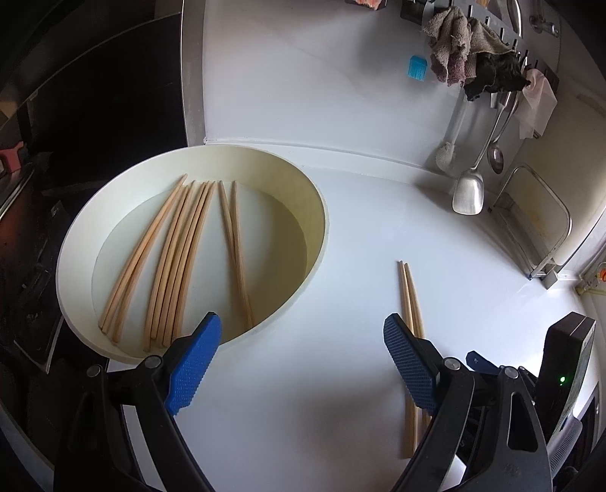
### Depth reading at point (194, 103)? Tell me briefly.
The camera is separated from point (194, 103) by 294 mm.

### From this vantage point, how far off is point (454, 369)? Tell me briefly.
In camera coordinates, point (454, 369) has a depth of 63 mm.

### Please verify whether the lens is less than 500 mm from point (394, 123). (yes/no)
yes

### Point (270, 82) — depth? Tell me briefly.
The picture puts point (270, 82) at a depth of 308 mm.

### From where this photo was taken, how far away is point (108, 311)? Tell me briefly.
Point (108, 311) sits 161 mm from the camera.

